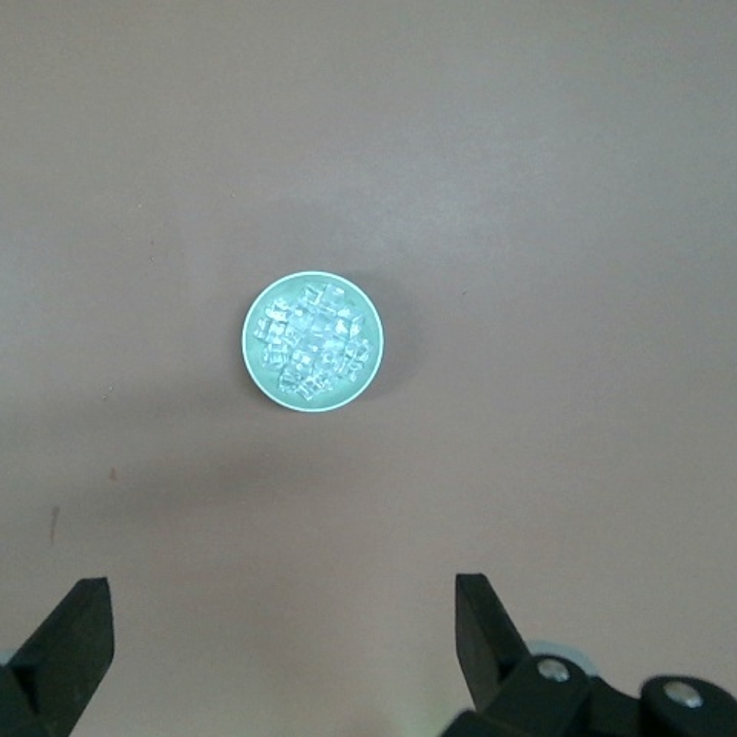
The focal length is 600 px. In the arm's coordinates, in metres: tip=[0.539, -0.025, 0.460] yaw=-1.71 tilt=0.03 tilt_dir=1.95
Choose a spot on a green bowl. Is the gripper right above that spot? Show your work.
Green bowl: at (341, 384)
Spot straight below the gripper: (317, 374)
Gap right in the image ≈ 0.024 m
Gap up in the image ≈ -0.010 m
Image right, in the arm's axes = (cos(yaw), sin(yaw)) = (cos(-1.71), sin(-1.71)) = (-0.139, -0.990)
Image up, in the arm's axes = (-sin(yaw), cos(yaw)) = (0.990, -0.139)
Move = gap right · image right + gap up · image up = 0.024 · (-0.139, -0.990) + (-0.010) · (0.990, -0.139) = (-0.013, -0.022) m
New position = tip + move = (0.539, -0.025) + (-0.013, -0.022) = (0.526, -0.047) m
Distance to move = √((-0.013)² + (-0.022)²) = 0.026 m
Lined up (within 0.02 m)? 0.026 ≥ 0.02, so no
